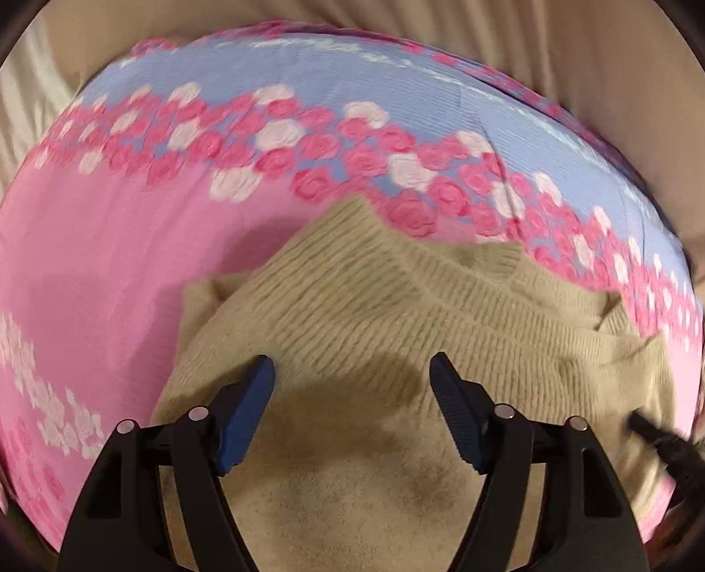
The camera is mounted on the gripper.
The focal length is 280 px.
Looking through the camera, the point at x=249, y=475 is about 10.1 cm away.
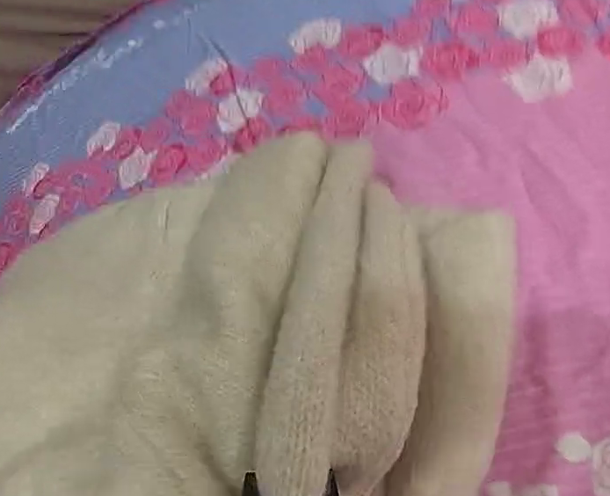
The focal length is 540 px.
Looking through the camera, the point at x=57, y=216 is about 39.9 cm away.
